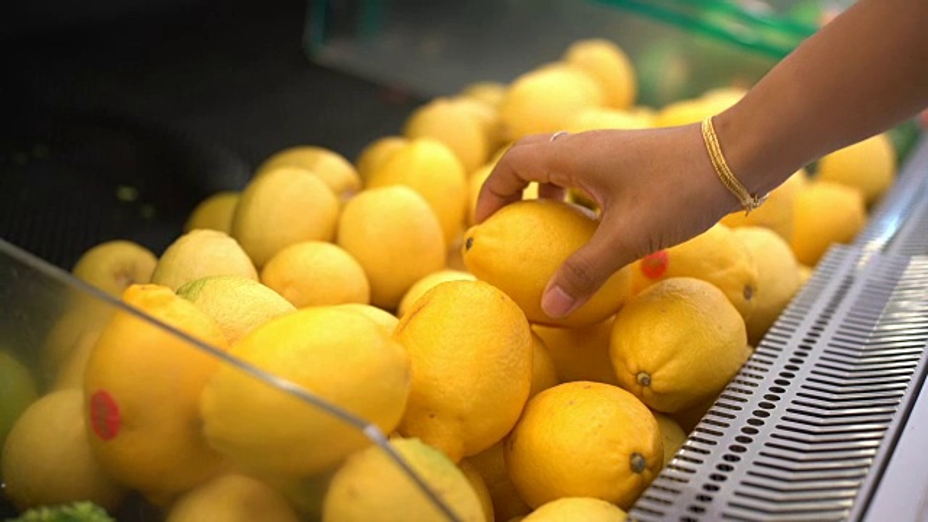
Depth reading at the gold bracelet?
80.6 cm
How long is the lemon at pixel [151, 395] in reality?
9.3 cm
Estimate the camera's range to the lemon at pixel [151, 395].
69.6 cm
